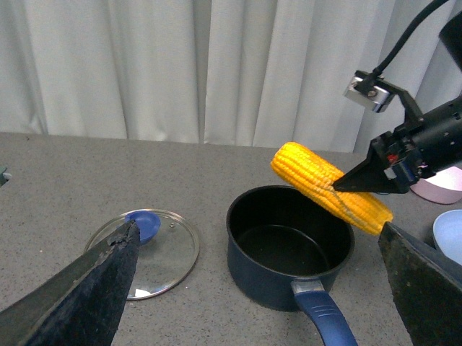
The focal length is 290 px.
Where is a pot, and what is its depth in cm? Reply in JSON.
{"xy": [289, 248], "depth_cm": 45.1}
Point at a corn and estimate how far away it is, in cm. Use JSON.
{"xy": [296, 163], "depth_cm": 33.7}
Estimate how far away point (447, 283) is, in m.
0.071
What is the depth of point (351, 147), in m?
0.743
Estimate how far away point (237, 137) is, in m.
0.731
